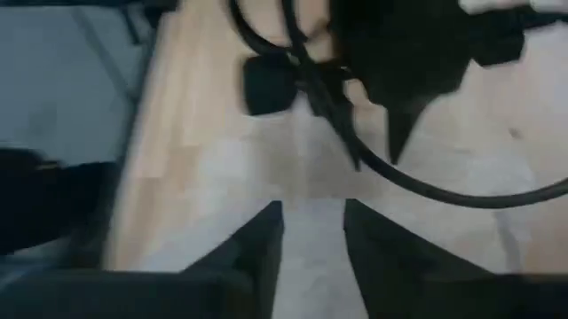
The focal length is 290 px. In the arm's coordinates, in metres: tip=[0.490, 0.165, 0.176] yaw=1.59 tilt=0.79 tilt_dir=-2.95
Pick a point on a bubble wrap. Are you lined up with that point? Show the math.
Bubble wrap: pixel (312, 257)
Spot straight below the gripper: (327, 256)
Offset right in the picture ≈ -0.014 m
Offset up in the picture ≈ -0.001 m
Picture right, in the arm's axes = (cos(yaw), sin(yaw)) = (cos(1.59), sin(1.59)) = (-0.019, 1.000)
Picture up, in the arm's axes = (-sin(yaw), cos(yaw)) = (-1.000, -0.019)
Move = offset right * picture right + offset up * picture up = -0.014 * (-0.019, 1.000) + (-0.001) * (-1.000, -0.019) = (0.001, -0.014) m
New position = tip + move = (0.490, 0.165) + (0.001, -0.014) = (0.491, 0.151) m
Length of the move = sqrt(0.001^2 + (-0.014)^2) = 0.014 m
Lined up (within 0.02 m)? 0.014 < 0.02, so yes
